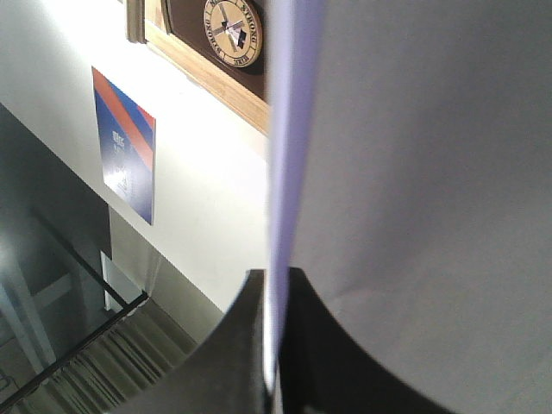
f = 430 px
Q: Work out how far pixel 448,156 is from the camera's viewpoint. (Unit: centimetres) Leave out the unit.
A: 23.1
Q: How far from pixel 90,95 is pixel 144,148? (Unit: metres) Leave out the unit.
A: 0.275
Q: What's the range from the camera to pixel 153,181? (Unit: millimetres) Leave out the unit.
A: 1491
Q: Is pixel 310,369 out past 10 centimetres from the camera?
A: no
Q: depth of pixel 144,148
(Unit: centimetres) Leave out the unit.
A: 141.1
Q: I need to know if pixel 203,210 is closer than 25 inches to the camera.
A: no
